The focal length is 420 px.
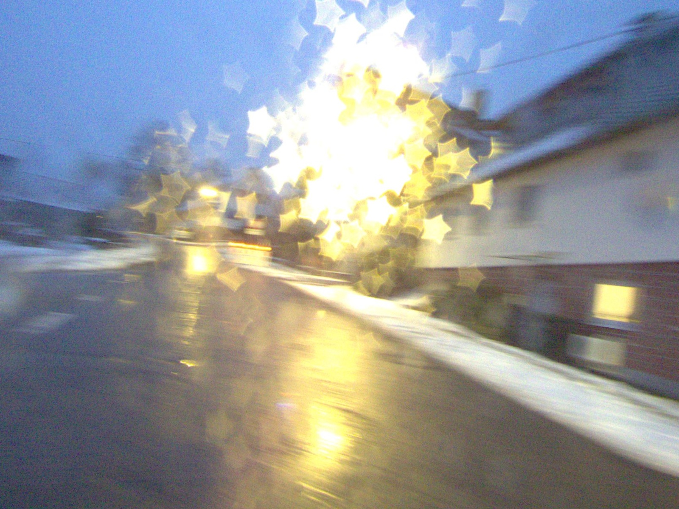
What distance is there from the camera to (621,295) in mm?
9627

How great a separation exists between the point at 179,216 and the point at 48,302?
65.7 m

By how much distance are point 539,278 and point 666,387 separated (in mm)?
4010

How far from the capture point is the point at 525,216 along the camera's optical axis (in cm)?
1191

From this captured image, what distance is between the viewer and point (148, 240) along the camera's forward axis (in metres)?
28.7

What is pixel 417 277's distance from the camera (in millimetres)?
15897

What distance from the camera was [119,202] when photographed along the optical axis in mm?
37016

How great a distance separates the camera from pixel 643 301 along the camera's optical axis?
7870 millimetres

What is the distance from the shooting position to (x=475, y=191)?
45.5ft

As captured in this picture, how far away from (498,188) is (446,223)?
3.31m

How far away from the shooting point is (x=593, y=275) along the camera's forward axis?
900 centimetres

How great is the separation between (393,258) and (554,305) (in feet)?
21.9

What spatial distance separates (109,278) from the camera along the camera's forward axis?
11785mm

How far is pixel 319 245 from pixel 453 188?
12211 mm

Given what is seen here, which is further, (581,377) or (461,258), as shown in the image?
(461,258)

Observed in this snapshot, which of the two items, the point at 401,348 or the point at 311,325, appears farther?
the point at 311,325

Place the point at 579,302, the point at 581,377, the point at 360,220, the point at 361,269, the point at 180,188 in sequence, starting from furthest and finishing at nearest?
the point at 180,188 → the point at 360,220 → the point at 361,269 → the point at 579,302 → the point at 581,377

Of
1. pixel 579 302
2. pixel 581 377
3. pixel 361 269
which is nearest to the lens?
pixel 581 377

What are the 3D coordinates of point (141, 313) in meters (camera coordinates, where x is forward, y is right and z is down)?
(7.61, -3.66, 1.05)

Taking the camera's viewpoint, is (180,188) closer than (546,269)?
No

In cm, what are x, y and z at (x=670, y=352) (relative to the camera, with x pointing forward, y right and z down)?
(729, 564, 161)

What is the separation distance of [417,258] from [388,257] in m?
1.25

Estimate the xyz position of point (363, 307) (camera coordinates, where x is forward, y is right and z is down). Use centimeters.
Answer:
(1279, 71, 157)
